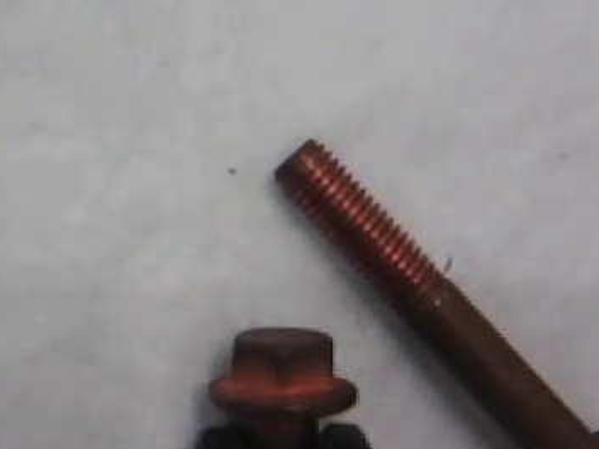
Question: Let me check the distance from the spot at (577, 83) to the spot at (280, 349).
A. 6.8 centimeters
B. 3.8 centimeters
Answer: A

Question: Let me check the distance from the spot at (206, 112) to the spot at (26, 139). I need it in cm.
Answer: 2.6 centimeters

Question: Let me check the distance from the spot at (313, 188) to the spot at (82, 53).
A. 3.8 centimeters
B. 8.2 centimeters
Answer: A

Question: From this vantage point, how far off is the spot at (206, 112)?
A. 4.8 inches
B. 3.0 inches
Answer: A

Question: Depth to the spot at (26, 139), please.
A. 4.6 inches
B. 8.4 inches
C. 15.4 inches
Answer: A

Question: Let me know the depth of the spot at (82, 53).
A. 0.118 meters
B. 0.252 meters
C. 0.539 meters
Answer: A

